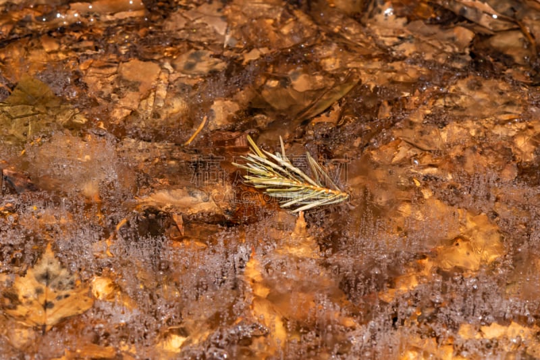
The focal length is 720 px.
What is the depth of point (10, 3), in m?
0.35
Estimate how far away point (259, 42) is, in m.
0.36
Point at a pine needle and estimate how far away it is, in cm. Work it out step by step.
Pixel: (289, 180)
Endpoints: (234, 163), (345, 200)
Span in pixels = sqrt((345 - 234)^2 + (200 - 163)^2) = 117 px
Actual span: about 5.5 cm
Distance from the camera = focal length * actual span / span in pixels = 720 * 5.5 / 117 = 33.8 cm
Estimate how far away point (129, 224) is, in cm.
34.2
